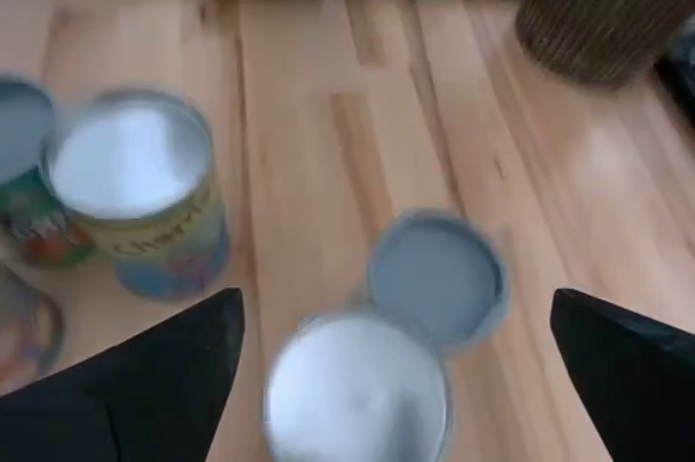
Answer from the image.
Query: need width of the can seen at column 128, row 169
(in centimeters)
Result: About 6.2 centimeters
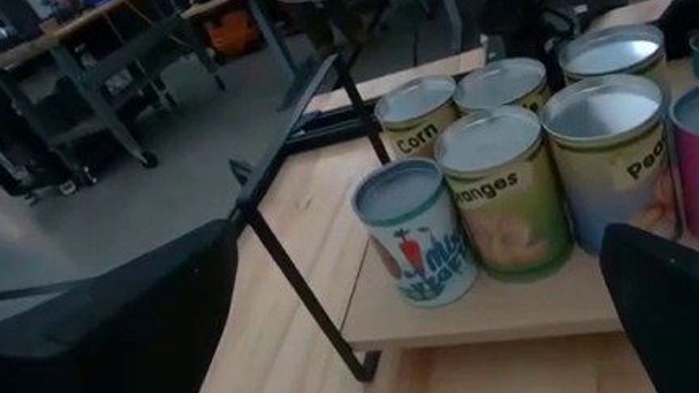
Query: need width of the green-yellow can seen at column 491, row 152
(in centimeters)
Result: About 6.1 centimeters
